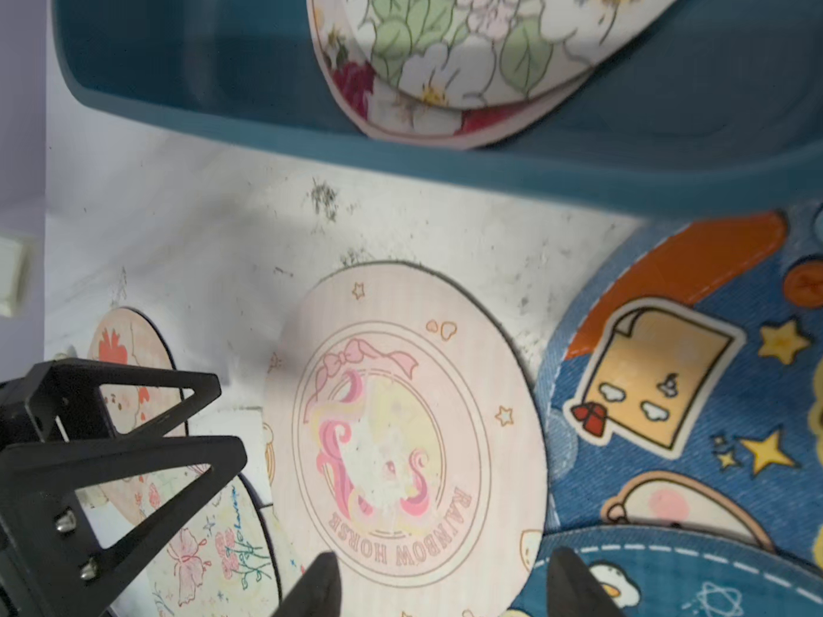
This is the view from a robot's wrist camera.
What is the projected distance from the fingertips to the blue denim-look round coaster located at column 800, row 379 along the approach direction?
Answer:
0.04 metres
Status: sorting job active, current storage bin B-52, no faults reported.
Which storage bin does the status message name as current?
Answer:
Bin B-52
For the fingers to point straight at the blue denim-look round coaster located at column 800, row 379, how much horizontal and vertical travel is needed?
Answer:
right: 0.11 metres / up: 0.03 metres
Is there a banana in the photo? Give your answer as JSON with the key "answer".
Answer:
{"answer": "no"}
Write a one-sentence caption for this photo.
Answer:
Round illustrated coasters lie on a pale surface beside a teal container, with black gripper parts in view.
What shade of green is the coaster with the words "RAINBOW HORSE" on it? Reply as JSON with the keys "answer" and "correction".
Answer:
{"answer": null, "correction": "The coaster with those words is pale pink, not green."}
